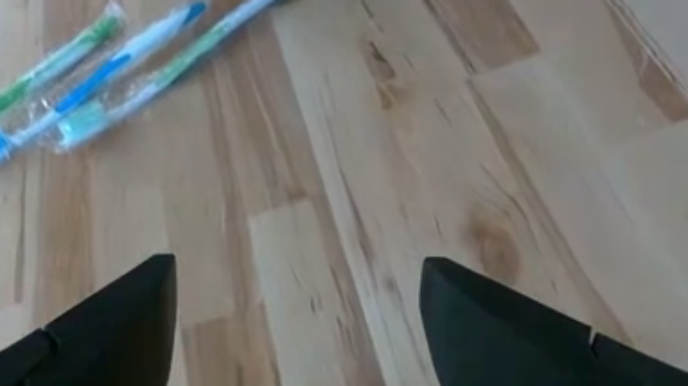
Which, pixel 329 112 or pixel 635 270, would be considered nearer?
pixel 635 270

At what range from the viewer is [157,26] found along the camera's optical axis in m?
0.363

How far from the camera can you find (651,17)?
32.8 cm

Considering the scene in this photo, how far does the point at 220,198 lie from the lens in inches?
12.25

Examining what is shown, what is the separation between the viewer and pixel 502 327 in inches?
3.23

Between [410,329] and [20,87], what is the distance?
0.292m

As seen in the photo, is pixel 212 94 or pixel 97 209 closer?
pixel 97 209

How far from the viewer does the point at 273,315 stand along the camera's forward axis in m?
0.275

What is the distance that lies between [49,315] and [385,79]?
22.4 centimetres

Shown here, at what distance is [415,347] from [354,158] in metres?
0.103

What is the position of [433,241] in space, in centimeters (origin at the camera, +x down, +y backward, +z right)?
(2.3, -28.3, 4.1)

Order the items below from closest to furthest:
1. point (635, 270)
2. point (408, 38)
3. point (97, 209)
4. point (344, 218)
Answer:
point (635, 270) → point (344, 218) → point (97, 209) → point (408, 38)

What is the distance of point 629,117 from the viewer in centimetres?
30.1

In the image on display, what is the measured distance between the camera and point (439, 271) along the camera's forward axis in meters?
0.104

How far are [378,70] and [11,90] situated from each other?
239 millimetres

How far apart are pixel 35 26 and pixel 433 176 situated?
12.49 inches

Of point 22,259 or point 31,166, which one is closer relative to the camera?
point 22,259

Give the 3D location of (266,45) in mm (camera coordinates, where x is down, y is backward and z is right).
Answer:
(-92, -360, -49)

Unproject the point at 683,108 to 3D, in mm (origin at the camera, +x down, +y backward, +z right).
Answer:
(-40, -299, 158)

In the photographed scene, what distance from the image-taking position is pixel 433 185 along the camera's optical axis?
0.297 metres

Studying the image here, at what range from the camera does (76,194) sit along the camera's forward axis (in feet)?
1.071

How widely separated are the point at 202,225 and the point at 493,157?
0.152 meters

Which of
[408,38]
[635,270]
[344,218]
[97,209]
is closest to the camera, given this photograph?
[635,270]
